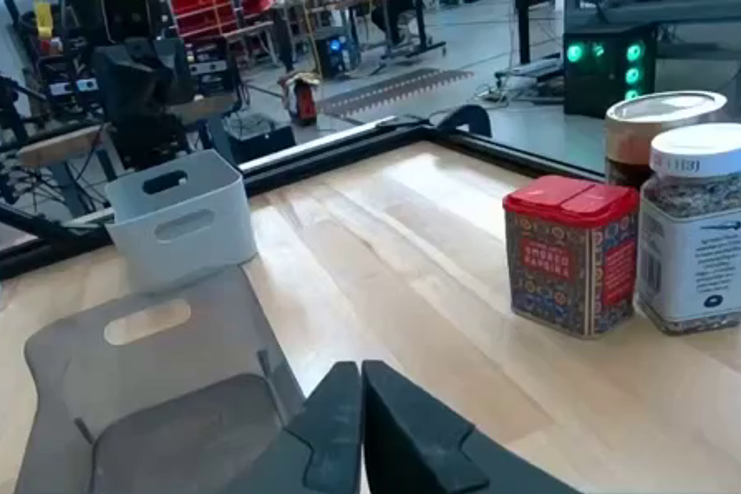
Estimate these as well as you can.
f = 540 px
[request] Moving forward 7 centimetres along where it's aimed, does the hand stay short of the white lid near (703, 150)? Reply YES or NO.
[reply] YES
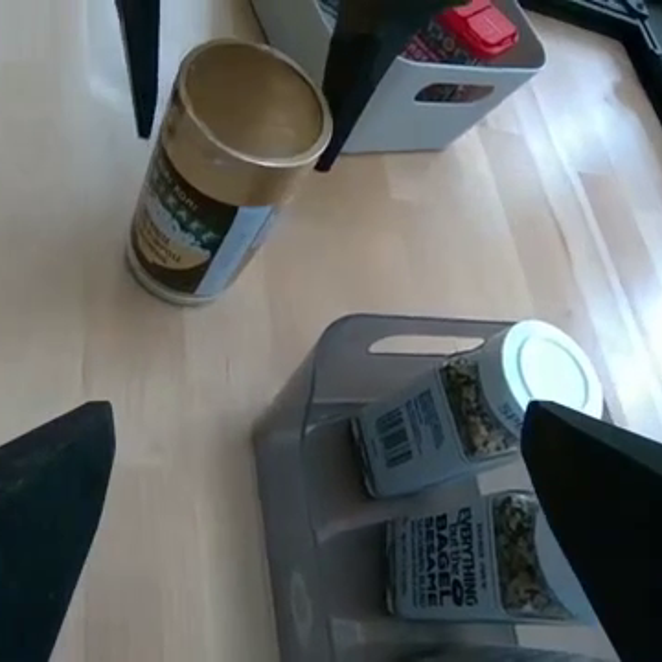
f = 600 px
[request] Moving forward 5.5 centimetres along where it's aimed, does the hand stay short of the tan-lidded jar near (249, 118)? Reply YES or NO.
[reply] YES
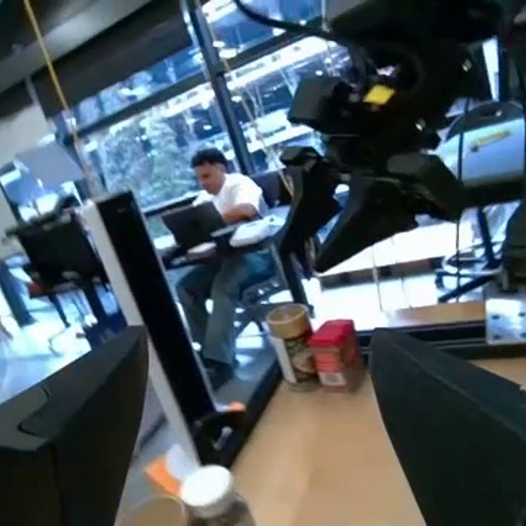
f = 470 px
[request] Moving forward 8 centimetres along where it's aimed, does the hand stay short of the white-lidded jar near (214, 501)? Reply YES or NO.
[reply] YES
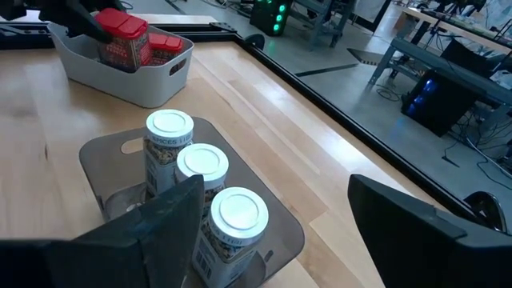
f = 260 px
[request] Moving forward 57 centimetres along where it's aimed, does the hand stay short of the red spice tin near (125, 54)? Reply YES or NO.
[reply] NO
